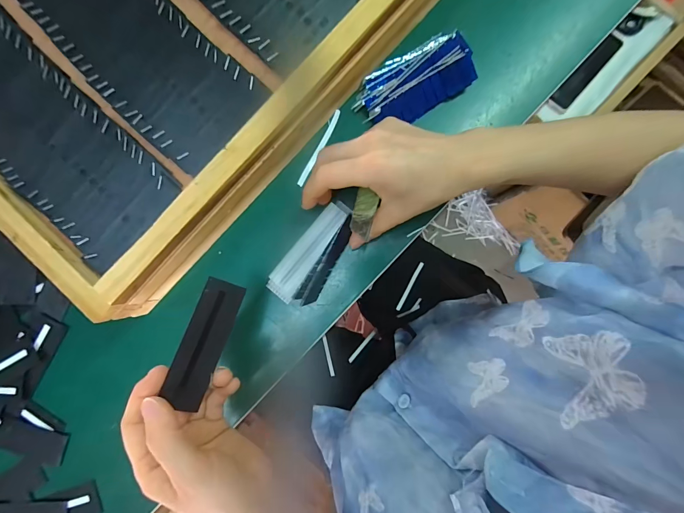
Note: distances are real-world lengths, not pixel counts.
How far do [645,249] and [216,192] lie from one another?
0.918 ft

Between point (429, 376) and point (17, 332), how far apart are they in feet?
1.242

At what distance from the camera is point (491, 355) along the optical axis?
23.1 cm

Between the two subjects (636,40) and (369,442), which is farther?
(636,40)

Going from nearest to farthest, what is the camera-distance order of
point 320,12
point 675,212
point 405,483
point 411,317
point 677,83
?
1. point 675,212
2. point 405,483
3. point 320,12
4. point 411,317
5. point 677,83

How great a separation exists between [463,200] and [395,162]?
85.9 cm

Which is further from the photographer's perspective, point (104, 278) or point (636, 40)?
point (636, 40)

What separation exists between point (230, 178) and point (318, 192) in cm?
6.8

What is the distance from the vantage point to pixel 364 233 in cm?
24.9

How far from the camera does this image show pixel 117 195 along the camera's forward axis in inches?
10.33

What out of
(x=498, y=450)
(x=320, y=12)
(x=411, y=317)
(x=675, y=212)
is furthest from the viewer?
(x=411, y=317)

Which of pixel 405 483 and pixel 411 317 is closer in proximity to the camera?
pixel 405 483

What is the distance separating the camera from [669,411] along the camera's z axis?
14.5 centimetres

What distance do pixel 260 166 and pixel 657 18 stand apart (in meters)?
0.777

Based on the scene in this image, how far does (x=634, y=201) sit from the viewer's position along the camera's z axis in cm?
20.3

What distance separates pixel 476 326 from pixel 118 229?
29.1 centimetres

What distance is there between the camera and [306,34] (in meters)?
0.264

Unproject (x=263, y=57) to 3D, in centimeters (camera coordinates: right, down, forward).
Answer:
(-6.3, -15.8, 26.4)

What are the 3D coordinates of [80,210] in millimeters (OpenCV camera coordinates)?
(-209, -37, 266)

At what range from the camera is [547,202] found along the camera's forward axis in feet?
2.444

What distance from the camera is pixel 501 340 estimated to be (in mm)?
230

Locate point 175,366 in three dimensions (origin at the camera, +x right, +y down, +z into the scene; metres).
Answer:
(-0.114, 0.075, 0.227)

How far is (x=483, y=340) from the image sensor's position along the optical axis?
24.4cm
